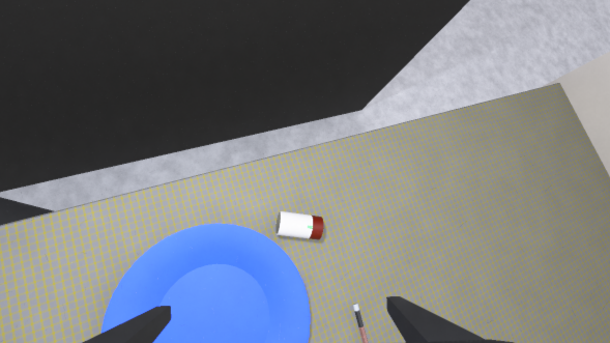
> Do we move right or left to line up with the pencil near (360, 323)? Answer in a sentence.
Pretty sure it's right.
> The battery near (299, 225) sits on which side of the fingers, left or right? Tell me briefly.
Right for the battery near (299, 225).
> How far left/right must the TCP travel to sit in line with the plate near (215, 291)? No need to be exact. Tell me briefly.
10 cm to the left, roughly.
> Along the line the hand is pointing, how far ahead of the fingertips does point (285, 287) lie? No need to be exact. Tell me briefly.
27 cm in the pointing direction.
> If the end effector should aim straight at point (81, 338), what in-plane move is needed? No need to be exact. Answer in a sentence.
Translate 24 cm to the left and 13 cm down.
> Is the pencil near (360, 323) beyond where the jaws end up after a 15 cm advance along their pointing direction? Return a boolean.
true
